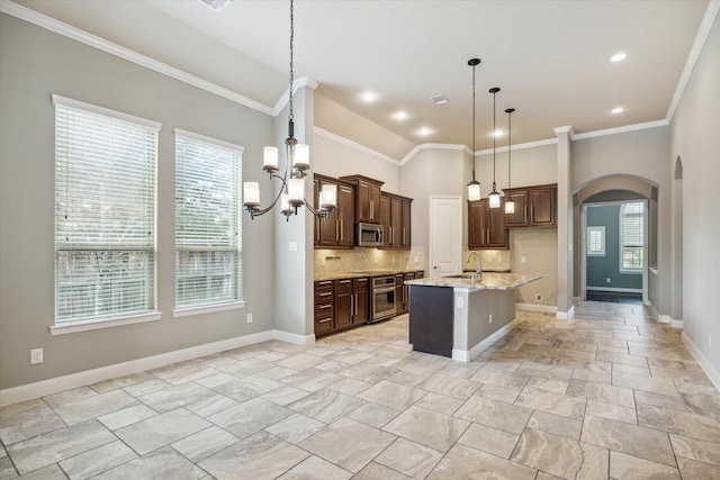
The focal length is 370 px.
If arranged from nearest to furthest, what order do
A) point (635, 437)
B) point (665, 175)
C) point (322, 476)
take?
point (322, 476), point (635, 437), point (665, 175)

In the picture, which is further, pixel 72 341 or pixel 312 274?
pixel 312 274

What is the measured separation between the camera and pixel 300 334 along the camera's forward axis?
5.00 m

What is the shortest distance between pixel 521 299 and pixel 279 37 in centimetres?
678

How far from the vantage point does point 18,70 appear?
3119mm

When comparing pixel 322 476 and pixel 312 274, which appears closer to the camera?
pixel 322 476

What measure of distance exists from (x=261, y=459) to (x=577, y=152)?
25.1ft

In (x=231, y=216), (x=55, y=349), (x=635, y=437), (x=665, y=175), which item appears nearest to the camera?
(x=635, y=437)

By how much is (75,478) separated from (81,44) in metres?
3.66

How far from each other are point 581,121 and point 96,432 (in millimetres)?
7790

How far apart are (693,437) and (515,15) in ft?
12.4

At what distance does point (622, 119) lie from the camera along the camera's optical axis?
20.9 ft

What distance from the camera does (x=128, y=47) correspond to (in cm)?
376

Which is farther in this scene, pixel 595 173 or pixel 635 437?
pixel 595 173

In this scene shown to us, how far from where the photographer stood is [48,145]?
3.29 meters

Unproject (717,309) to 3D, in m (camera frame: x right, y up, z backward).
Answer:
(3.36, -0.66, -3.45)

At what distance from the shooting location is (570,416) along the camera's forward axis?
287 centimetres

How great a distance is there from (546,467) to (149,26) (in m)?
4.97

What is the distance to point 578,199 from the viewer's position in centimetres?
877

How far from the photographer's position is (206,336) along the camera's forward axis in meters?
4.55

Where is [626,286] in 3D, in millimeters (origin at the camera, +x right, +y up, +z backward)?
(8312, -1441, -11453)

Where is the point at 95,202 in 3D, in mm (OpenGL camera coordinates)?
(-2596, 364, -3592)

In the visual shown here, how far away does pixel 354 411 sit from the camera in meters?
2.95
